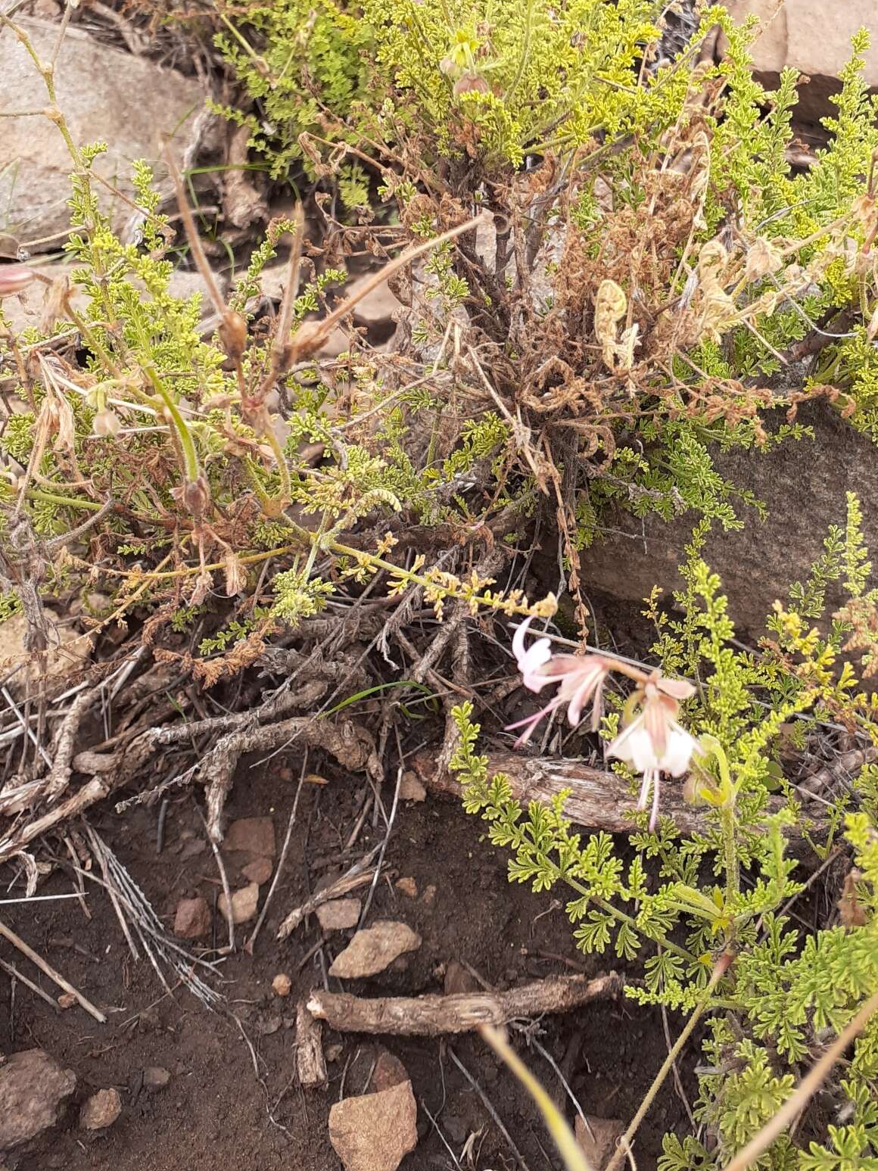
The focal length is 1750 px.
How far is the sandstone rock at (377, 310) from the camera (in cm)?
64.1
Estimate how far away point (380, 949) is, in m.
0.504
